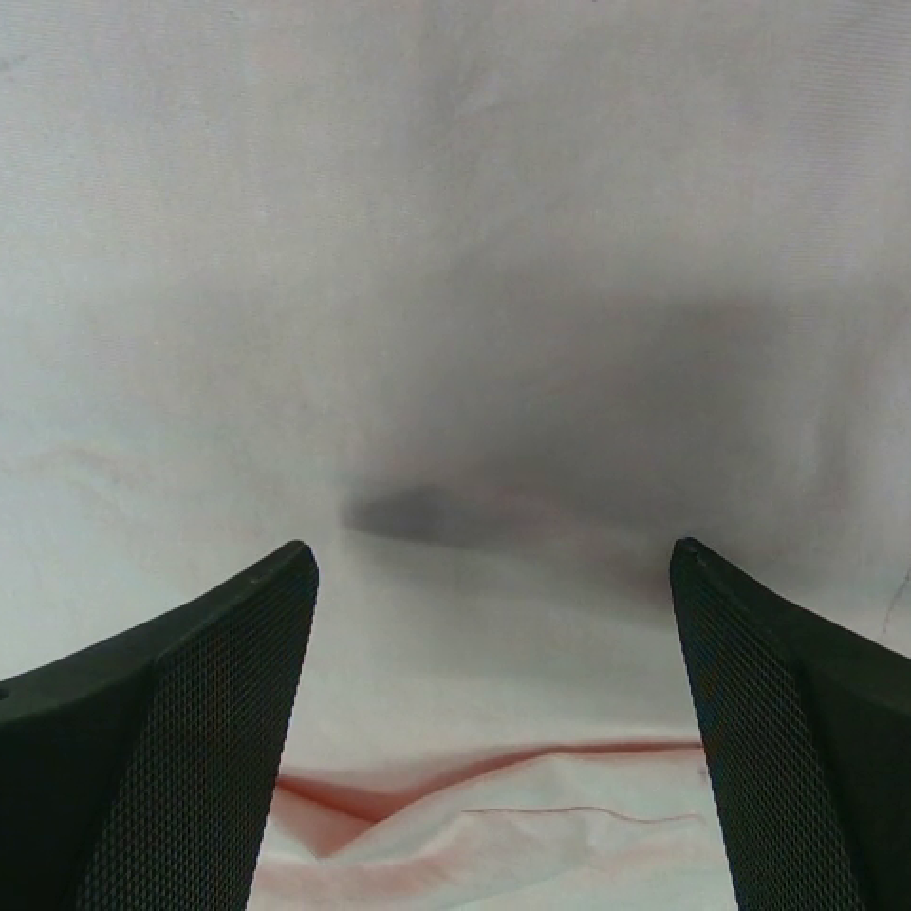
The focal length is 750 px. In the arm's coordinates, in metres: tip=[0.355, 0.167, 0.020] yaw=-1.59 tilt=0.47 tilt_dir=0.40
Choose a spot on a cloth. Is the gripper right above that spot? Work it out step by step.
Cloth: pixel (486, 298)
Where the gripper would land: (498, 537)
Offset right in the picture ≈ 0.000 m
Offset up in the picture ≈ 0.051 m
Picture right, in the arm's axes = (cos(yaw), sin(yaw)) = (cos(-1.59), sin(-1.59)) = (-0.019, -1.000)
Picture up, in the arm's axes = (-sin(yaw), cos(yaw)) = (1.000, -0.019)
Move = offset right · picture right + offset up · picture up = 0.000 · (-0.019, -1.000) + 0.051 · (1.000, -0.019) = (0.051, -0.001) m
Target = tip + move = (0.355, 0.167) + (0.051, -0.001) = (0.406, 0.166) m
Length of the move = √(0.051² + (-0.001)²) = 0.051 m
Lined up (within 0.02 m)? 0.051 ≥ 0.02, so no
